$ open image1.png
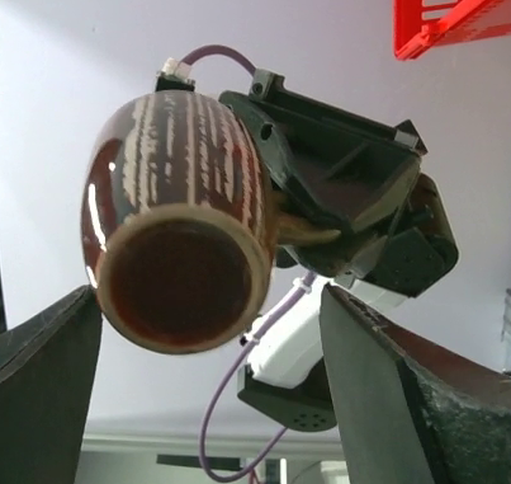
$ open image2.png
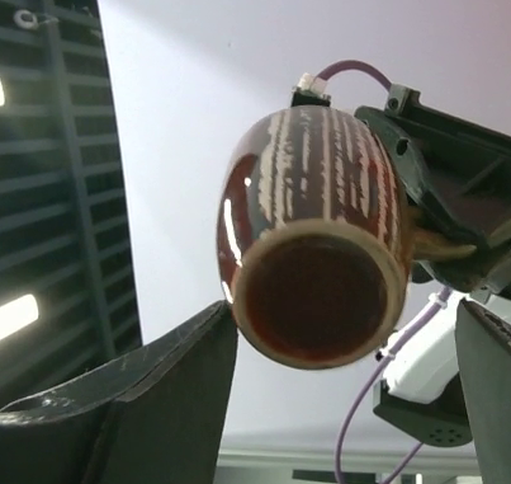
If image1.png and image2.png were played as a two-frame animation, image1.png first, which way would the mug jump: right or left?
right
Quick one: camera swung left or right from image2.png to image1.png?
right
